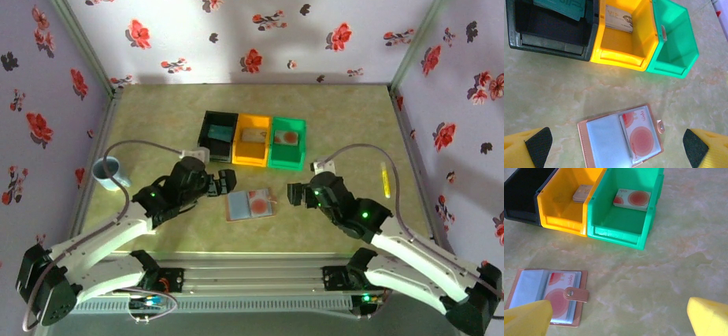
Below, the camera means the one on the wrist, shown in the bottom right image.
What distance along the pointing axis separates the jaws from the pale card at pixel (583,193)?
Around 0.335 metres to go.
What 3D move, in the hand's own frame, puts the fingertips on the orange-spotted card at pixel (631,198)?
It's 0.035 metres right, 0.051 metres up and 0.293 metres forward.
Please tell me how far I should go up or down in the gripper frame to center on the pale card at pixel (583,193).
Moving 0.063 metres up aligns it.
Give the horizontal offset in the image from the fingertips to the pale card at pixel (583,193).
Roughly 0.095 metres left.
